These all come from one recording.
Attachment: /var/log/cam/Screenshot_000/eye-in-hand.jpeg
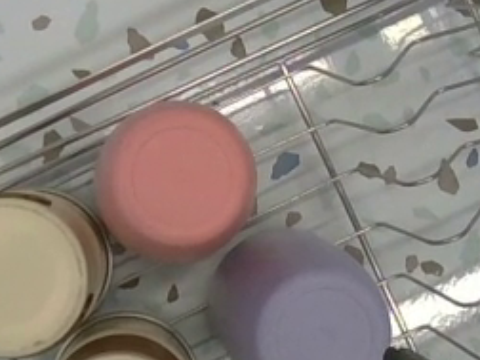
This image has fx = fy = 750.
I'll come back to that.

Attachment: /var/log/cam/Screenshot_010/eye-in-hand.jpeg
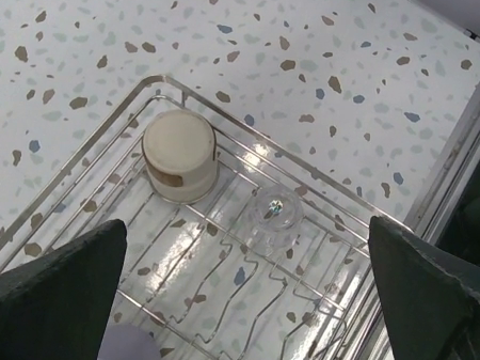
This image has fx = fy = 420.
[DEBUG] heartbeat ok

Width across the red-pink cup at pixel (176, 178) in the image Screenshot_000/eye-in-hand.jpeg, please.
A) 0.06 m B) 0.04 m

A

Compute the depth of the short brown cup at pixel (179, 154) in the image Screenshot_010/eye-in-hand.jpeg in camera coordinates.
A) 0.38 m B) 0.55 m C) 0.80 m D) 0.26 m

A

